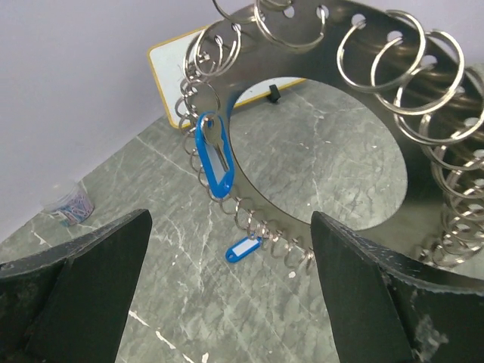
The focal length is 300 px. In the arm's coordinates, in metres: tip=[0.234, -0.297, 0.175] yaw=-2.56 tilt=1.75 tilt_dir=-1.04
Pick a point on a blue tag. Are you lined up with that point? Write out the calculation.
Blue tag: at (219, 175)
Spot straight below the gripper: (301, 351)
Offset right in the picture: about -0.007 m
Offset up in the picture: about 0.015 m
Picture right, in the arm's axes = (cos(yaw), sin(yaw)) = (cos(-2.56), sin(-2.56)) = (-0.836, -0.549)
Picture up, in the arm's axes = (-sin(yaw), cos(yaw)) = (0.549, -0.836)
Move = offset right * picture right + offset up * picture up = -0.007 * (-0.836, -0.549) + 0.015 * (0.549, -0.836) = (0.014, -0.009) m
New position = tip + move = (0.234, -0.297) + (0.014, -0.009) = (0.248, -0.306) m
Length of the move = sqrt(0.014^2 + (-0.009)^2) = 0.017 m
Lined up (within 0.02 m)? 0.017 < 0.02, so yes
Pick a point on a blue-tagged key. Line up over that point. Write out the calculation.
Blue-tagged key: at (246, 246)
Spot straight below the gripper: (301, 351)
Offset right in the picture: about -0.047 m
Offset up in the picture: about 0.117 m
Picture right, in the arm's axes = (cos(yaw), sin(yaw)) = (cos(-2.56), sin(-2.56)) = (-0.836, -0.549)
Picture up, in the arm's axes = (-sin(yaw), cos(yaw)) = (0.549, -0.836)
Move = offset right * picture right + offset up * picture up = -0.047 * (-0.836, -0.549) + 0.117 * (0.549, -0.836) = (0.104, -0.072) m
New position = tip + move = (0.234, -0.297) + (0.104, -0.072) = (0.338, -0.369) m
Length of the move = sqrt(0.104^2 + (-0.072)^2) = 0.126 m
Lined up before the move (within 0.02 m)? 0.126 >= 0.02, so no
